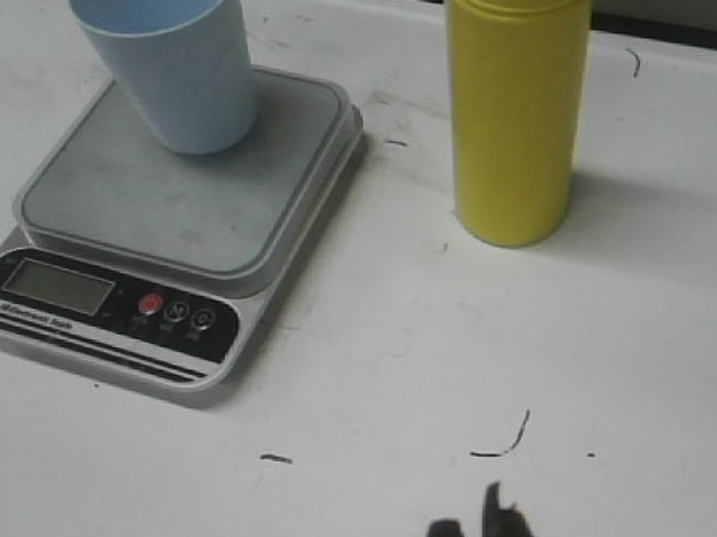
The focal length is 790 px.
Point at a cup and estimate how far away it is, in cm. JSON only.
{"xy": [174, 50], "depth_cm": 35.4}
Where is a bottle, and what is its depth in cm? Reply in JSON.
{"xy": [518, 47], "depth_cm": 32.9}
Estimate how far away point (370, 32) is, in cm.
53.3
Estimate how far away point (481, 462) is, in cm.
37.1
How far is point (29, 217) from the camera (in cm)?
40.7
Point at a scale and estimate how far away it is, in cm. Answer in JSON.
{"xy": [145, 259], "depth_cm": 39.3}
